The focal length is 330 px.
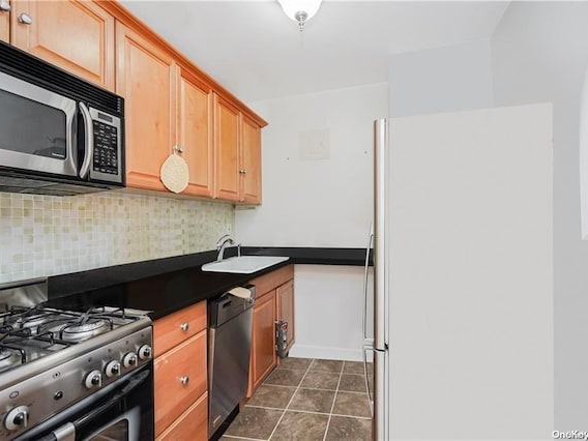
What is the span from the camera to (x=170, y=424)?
134 cm

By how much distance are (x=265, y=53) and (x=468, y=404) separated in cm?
223

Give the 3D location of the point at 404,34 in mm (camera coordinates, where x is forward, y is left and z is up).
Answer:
(2087, -683, 1153)

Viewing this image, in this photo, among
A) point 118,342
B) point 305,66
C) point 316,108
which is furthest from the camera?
point 316,108

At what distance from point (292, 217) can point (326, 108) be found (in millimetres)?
1018

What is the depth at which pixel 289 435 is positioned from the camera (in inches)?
72.5

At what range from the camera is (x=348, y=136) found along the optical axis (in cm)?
290

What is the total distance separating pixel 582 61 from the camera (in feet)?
3.96

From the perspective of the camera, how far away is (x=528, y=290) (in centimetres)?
104

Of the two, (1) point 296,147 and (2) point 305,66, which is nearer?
(2) point 305,66

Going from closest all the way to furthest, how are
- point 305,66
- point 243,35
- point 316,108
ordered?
point 243,35, point 305,66, point 316,108

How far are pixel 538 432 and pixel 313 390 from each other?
153 centimetres

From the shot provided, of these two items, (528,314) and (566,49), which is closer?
(528,314)

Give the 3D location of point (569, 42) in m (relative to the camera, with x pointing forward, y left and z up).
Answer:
(1.29, -1.05, 0.67)

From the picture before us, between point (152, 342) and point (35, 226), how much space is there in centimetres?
76

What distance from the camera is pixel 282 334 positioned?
262cm

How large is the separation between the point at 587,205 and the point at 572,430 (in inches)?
30.1

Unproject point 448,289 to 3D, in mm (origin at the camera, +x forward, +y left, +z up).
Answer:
(1091, -501, -223)

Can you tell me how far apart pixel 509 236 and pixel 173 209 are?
1.99 m

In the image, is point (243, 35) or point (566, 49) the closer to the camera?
point (566, 49)

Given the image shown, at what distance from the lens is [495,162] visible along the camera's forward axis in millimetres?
1063

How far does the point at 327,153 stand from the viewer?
295cm

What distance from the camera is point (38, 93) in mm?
1091
